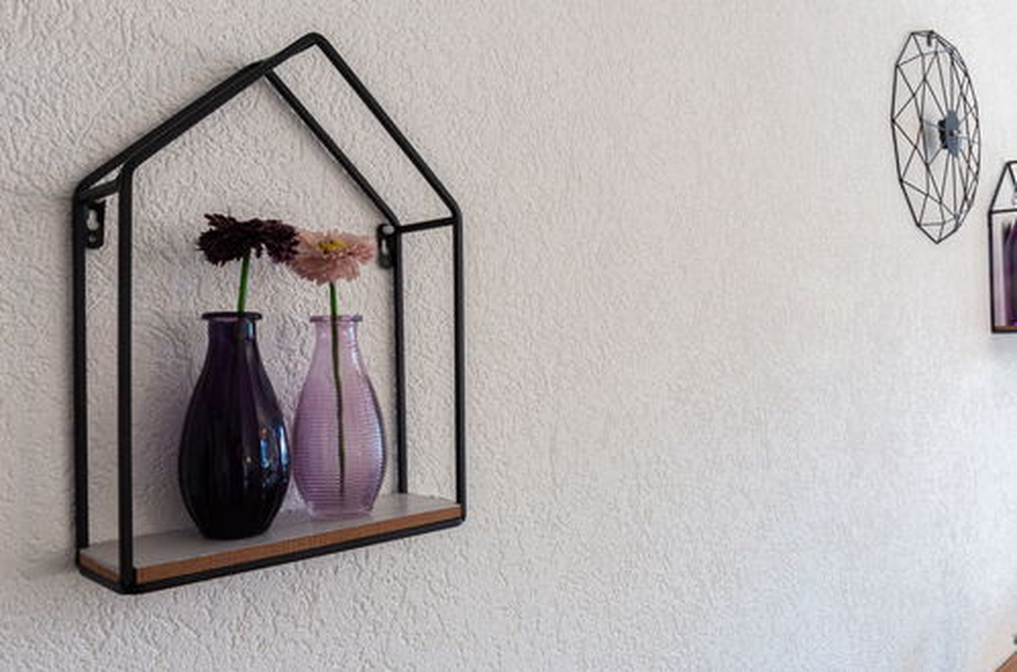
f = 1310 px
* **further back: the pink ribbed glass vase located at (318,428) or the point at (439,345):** the point at (439,345)
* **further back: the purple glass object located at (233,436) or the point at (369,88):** the point at (369,88)
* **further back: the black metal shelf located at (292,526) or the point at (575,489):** the point at (575,489)
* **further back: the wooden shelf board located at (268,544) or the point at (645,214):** the point at (645,214)
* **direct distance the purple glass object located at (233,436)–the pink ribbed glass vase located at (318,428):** 8.4 cm
